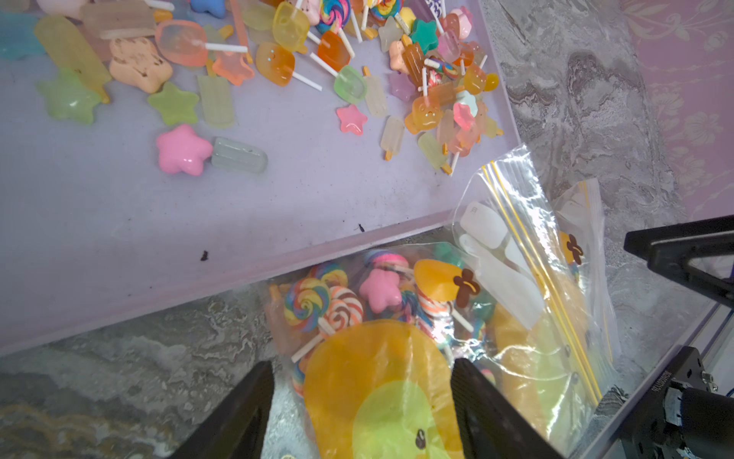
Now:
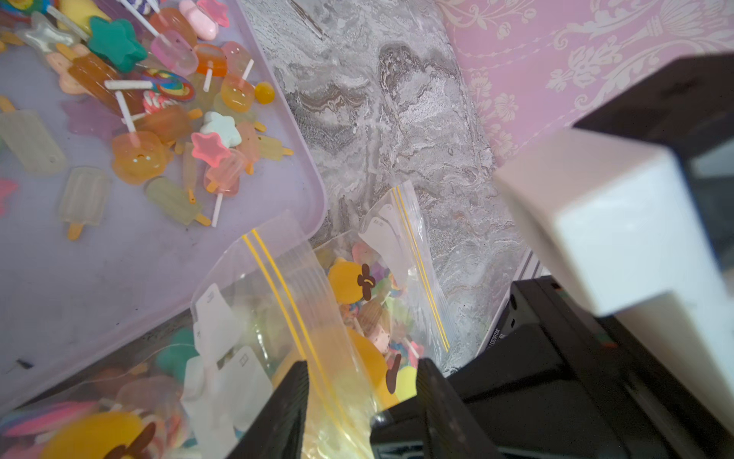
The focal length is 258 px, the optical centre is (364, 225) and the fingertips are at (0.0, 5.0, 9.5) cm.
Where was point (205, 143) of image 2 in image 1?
[462, 111]
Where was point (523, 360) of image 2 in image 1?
out of view
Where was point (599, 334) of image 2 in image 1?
out of view
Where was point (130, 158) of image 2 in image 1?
[424, 113]
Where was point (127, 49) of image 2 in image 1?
[432, 40]
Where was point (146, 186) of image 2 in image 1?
[419, 136]
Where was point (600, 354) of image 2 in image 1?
out of view
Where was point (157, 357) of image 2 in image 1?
[436, 248]
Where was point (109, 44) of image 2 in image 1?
[423, 37]
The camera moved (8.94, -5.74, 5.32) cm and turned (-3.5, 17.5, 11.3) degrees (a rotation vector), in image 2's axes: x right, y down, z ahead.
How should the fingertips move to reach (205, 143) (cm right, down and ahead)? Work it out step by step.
Same point in image 1: (462, 111)
Lens distortion: small
Corrected for the turn = (462, 111) rotated by (3.5, -17.5, -11.3) degrees = (356, 89)
Disparity in x = 356 - 205 = 151 px
Pixels from centre = 356 - 364 = -8 px
Depth = (focal length * move right - pixels from centre * move ahead) / disparity = (258 * 8.94 - (-8) * 5.32) / 151 = (2306.52 - (-42.56)) / 151 = 2349.08 / 151 = 15.6 cm
Right of the camera ≈ -9.6 cm
Down from the camera ≈ -4.7 cm
From the fingertips = (right, down, depth) - fingertips = (-9.6, -4.7, 15.6) - (0.0, 5.0, 9.5) = (-9.6, -9.7, 6.1) cm
Would closing now pinch that exact spot? no
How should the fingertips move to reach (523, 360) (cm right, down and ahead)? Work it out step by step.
Same point in image 1: out of view, so can't triangulate
Depth by eye ≈ 9.6 cm
Right of the camera ≈ 5.9 cm
Down from the camera ≈ 4.7 cm
From the fingertips = (right, down, depth) - fingertips = (5.9, 4.7, 9.6) - (0.0, 5.0, 9.5) = (5.9, -0.3, 0.1) cm
Would closing now pinch that exact spot? no
